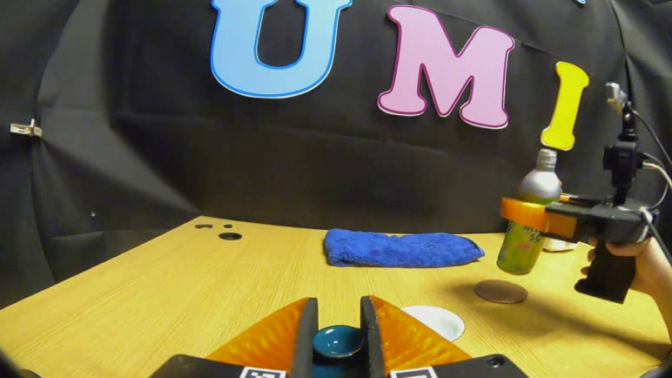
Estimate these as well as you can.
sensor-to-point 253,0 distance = 49.6cm
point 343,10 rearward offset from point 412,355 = 44.9cm
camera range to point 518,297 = 35.1cm
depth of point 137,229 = 60.3cm
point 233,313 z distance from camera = 29.6cm
